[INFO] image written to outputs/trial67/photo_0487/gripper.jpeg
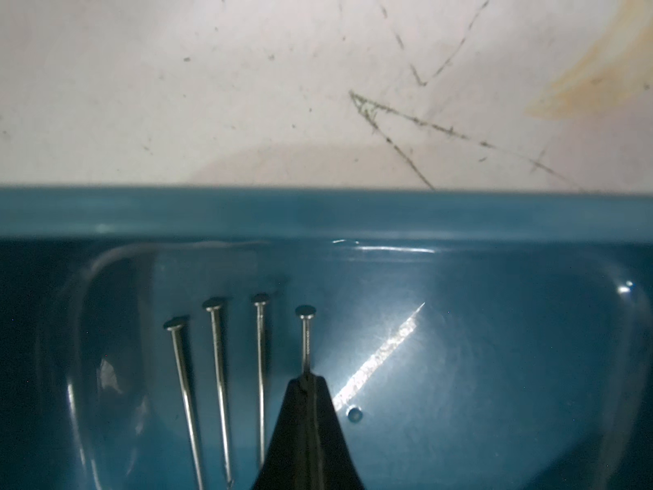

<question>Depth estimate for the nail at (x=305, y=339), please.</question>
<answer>About 10.2 centimetres from the camera.</answer>
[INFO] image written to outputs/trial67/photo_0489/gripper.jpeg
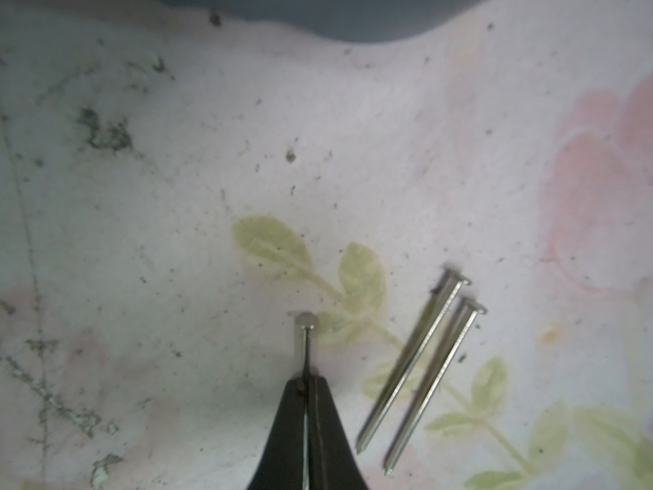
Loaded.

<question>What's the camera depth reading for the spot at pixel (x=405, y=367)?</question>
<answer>Close to 10.0 centimetres.</answer>
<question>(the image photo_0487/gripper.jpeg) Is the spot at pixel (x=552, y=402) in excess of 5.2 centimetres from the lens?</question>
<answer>yes</answer>
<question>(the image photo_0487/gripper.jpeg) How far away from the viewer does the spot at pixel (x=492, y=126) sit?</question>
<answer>10.0 centimetres or so.</answer>
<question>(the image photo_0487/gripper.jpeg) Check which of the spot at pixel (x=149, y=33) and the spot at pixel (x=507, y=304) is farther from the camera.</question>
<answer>That would be the spot at pixel (x=507, y=304).</answer>
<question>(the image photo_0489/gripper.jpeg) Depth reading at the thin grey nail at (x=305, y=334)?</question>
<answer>Somewhere near 9.1 centimetres.</answer>
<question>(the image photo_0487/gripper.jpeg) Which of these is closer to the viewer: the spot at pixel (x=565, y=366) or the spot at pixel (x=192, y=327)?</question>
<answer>Pretty sure it's the spot at pixel (x=192, y=327).</answer>
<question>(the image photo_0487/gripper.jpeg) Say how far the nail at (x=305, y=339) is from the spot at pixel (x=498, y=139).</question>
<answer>Around 9.7 centimetres, point to point.</answer>
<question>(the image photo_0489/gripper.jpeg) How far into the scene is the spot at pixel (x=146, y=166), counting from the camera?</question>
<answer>I'd estimate 7.0 centimetres.</answer>
